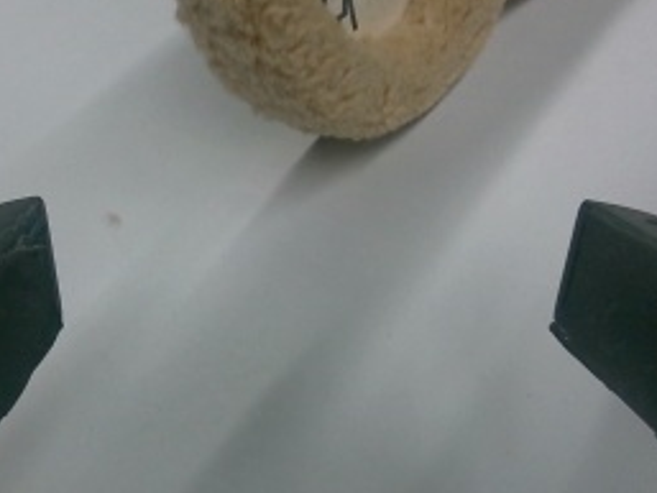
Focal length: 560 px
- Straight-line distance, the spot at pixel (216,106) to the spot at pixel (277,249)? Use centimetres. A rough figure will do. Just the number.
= 6
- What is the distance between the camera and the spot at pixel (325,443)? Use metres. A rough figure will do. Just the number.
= 0.13
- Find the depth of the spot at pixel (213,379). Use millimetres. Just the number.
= 134
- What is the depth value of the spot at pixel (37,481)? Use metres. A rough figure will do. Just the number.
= 0.12
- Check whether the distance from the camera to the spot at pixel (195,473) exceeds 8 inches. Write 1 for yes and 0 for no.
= 0
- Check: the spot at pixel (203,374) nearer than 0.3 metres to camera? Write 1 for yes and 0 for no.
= 1
